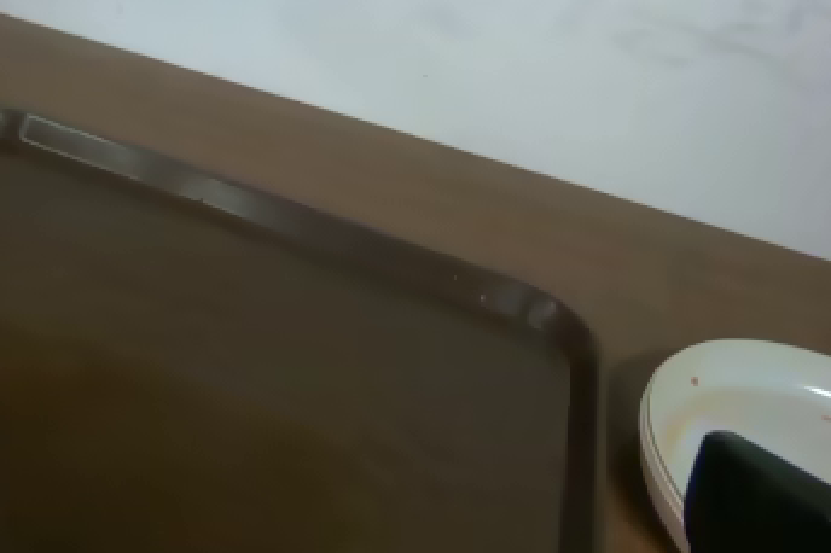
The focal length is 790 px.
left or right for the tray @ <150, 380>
Should be left.
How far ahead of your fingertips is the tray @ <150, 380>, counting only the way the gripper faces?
206 millimetres in the pointing direction.
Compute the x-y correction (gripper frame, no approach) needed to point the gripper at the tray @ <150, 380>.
Move 73 millimetres left and 153 millimetres down.
